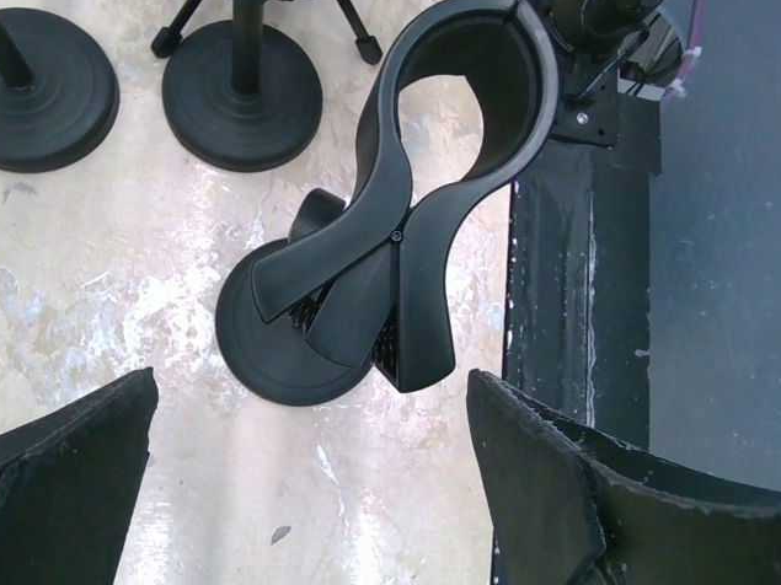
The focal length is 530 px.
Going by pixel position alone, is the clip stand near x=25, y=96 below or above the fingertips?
In the picture, the clip stand near x=25, y=96 is above the fingertips.
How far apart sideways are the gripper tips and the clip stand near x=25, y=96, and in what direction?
My estimate is 7.4 inches left.
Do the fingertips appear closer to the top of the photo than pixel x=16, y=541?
Yes.
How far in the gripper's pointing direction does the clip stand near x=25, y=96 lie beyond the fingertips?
About 9.1 inches.
